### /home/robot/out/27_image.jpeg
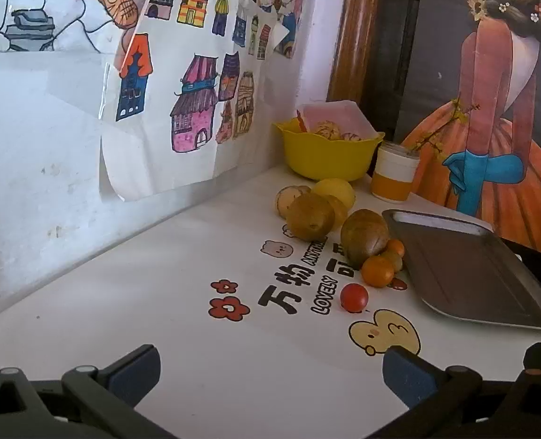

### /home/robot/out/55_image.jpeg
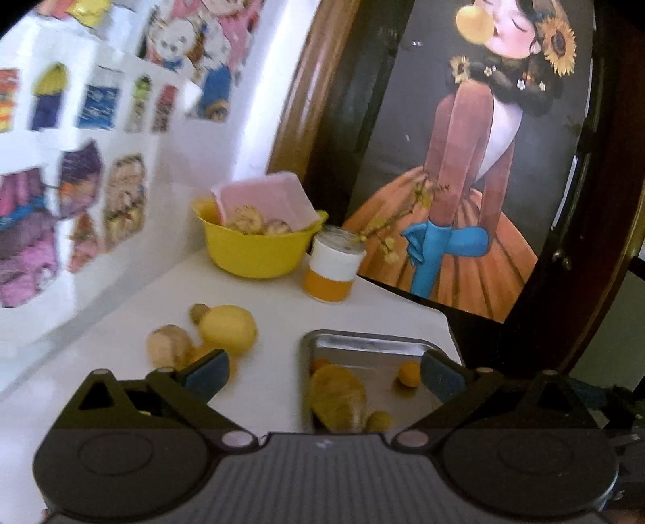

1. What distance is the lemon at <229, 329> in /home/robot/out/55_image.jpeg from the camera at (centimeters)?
28.6 centimetres.
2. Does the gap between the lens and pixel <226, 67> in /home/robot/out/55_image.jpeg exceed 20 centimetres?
Yes.
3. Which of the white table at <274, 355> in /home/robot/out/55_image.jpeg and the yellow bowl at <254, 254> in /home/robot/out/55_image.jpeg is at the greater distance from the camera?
The yellow bowl.
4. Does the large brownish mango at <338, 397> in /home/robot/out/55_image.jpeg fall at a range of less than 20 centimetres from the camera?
No.
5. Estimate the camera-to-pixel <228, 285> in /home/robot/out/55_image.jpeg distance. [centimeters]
43.7 centimetres.
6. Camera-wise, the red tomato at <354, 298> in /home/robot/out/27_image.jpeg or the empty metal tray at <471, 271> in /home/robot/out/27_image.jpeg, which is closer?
The red tomato.
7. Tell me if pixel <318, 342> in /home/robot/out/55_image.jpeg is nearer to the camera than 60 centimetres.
Yes.
